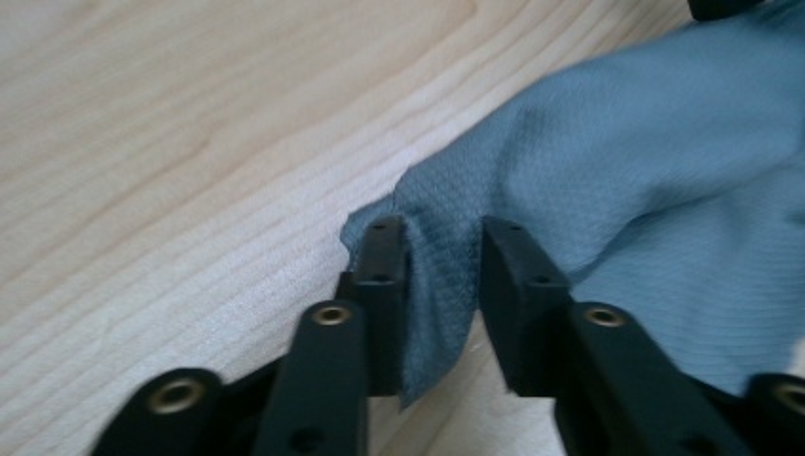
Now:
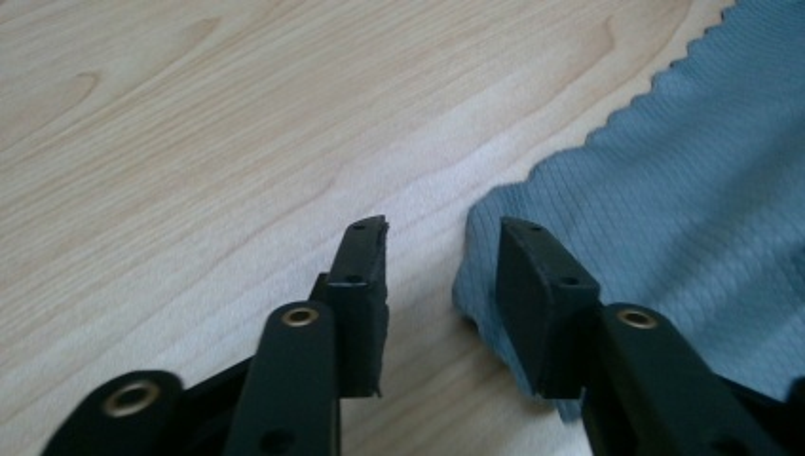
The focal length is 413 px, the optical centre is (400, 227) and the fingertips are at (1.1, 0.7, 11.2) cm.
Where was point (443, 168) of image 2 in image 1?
[314, 123]
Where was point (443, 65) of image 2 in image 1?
[317, 35]
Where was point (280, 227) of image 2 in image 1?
[154, 185]
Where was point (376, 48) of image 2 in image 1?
[255, 23]
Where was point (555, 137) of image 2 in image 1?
[419, 91]
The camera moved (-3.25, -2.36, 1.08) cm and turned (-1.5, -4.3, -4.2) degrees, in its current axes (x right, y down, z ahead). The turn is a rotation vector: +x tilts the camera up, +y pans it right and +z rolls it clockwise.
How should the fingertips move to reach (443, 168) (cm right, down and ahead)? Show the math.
Match in image 1: (314, 123)
Lens distortion: small
Corrected for the turn = (314, 123) rotated by (1.5, 4.3, 4.2) degrees = (354, 108)
Disparity in x = 354 − 443 = -89 px
Pixels from centre = 354 − 400 = -46 px
Depth = (focal length × move right − pixels from centre × move ahead) / disparity = (413 × (-3.25) − (-46) × 1.08) / (-89) = (-1342.25 − (-49.68)) / (-89) = -1292.57 / (-89) = 14.5 cm
Right of the camera = (x − centre x) × depth / focal length = (443 − 400) × 14.5 / 413 = 1.5 cm
Down from the camera = (y − centre y) × depth / focal length = (168 − 227) × 14.5 / 413 = -2.1 cm
Offset = (right, down, depth) − fingertips = (1.5, -2.1, 14.5) − (1.1, 0.7, 11.2) = (0.4, -2.8, 3.3) cm
Between the fingers? no
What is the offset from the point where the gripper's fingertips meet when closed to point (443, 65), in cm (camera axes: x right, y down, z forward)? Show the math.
Match in image 1: (317, 35)
Lens distortion: small
Corrected for the turn = (317, 35) rotated by (1.5, 4.3, 4.2) degrees = (363, 19)
Disparity in x = 363 − 443 = -80 px
Pixels from centre = 363 − 400 = -37 px
Depth = (focal length × move right − pixels from centre × move ahead) / disparity = (413 × (-3.25) − (-37) × 1.08) / (-80) = (-1342.25 − (-39.96)) / (-80) = -1302.29 / (-80) = 16.3 cm
Right of the camera = (x − centre x) × depth / focal length = (443 − 400) × 16.3 / 413 = 1.7 cm
Down from the camera = (y − centre y) × depth / focal length = (65 − 227) × 16.3 / 413 = -6.4 cm
Offset = (right, down, depth) − fingertips = (1.7, -6.4, 16.3) − (1.1, 0.7, 11.2) = (0.6, -7.1, 5.1) cm
Between the fingers? no
